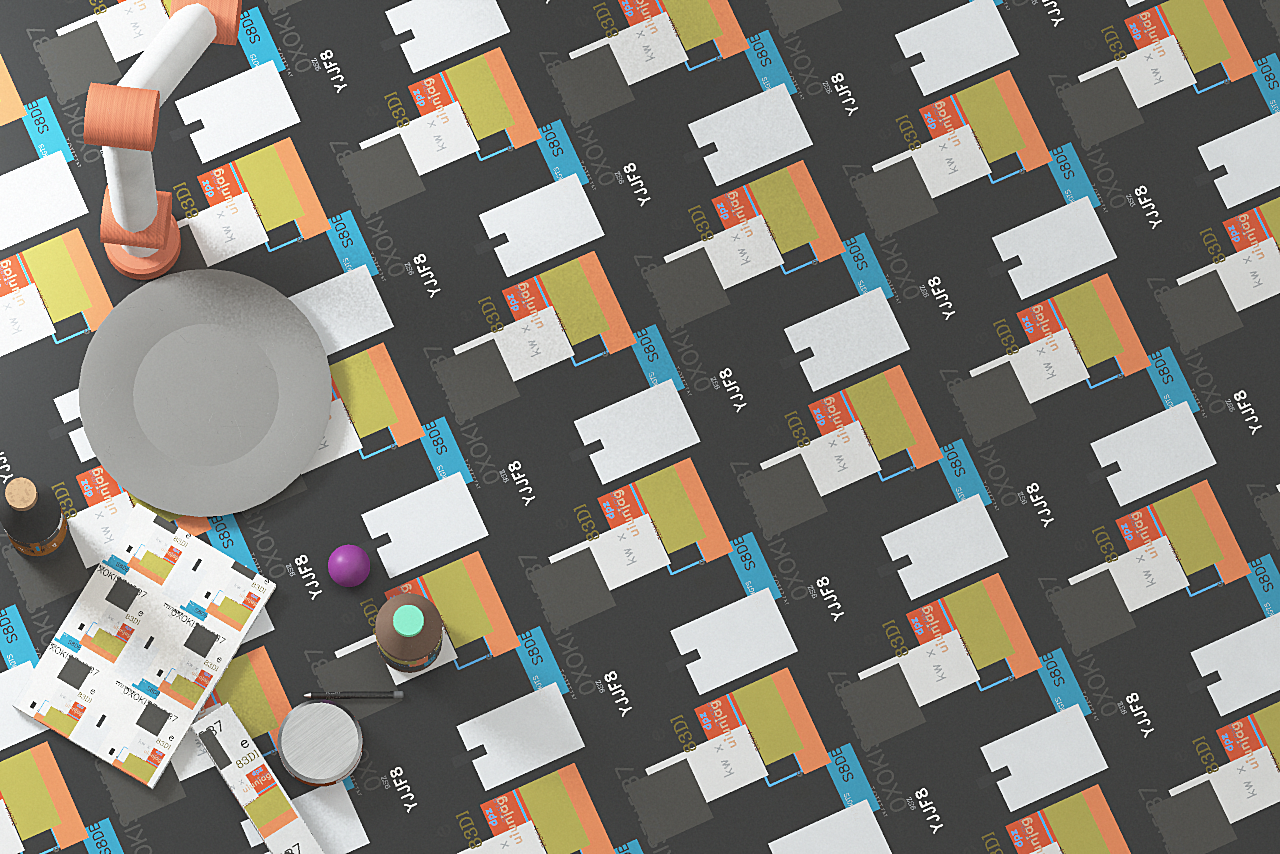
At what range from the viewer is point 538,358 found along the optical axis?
16.369 feet

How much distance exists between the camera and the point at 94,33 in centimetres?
503.7

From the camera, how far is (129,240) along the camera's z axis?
15.962 ft

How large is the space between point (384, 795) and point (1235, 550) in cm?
90.4

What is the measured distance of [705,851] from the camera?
192.86 inches

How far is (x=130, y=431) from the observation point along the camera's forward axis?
4950 millimetres

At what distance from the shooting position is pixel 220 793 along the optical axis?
4.891m

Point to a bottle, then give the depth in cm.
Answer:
(34, 520), 476.5 cm

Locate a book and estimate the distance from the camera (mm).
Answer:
(144, 646), 4902 mm

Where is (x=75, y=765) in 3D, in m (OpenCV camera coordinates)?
(-0.567, 0.340, 4.891)

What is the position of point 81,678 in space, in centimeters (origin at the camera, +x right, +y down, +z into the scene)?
(-56.1, 25.3, 489.4)

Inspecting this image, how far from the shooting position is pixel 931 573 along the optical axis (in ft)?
16.280

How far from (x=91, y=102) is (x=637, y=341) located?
2.278ft

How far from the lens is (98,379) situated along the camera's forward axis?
16.251 ft

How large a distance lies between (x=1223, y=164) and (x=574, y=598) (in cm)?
81.5

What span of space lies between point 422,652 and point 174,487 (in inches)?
12.69
